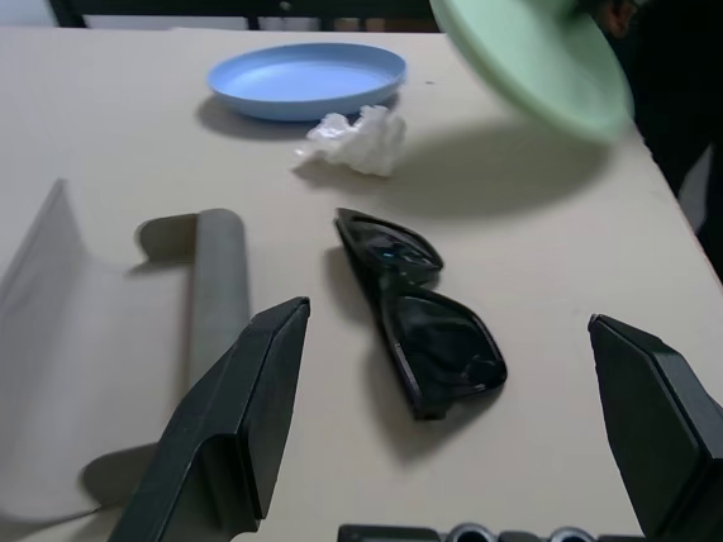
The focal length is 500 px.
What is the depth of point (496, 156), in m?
0.392
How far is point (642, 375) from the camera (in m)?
0.099
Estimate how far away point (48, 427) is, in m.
0.201
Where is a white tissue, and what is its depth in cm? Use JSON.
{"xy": [367, 144], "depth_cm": 34.5}
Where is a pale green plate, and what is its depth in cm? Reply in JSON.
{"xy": [570, 58], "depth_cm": 39.6}
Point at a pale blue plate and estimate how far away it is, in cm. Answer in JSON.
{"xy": [308, 81], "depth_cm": 51.9}
